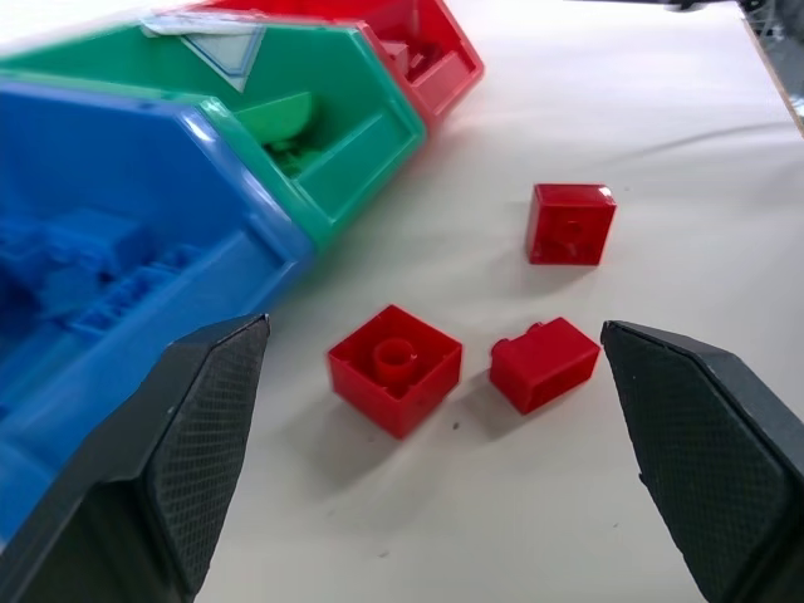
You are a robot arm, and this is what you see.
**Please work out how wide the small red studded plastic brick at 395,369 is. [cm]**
Roughly 4 centimetres

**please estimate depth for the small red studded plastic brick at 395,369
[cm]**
Roughly 16 centimetres

